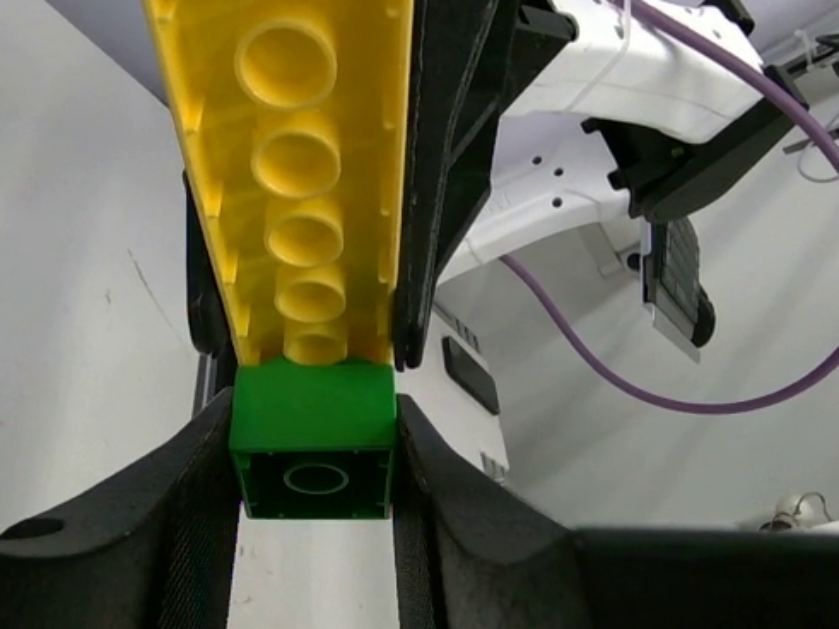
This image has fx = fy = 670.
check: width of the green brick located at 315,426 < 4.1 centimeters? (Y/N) Y
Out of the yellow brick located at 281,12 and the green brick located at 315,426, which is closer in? yellow brick
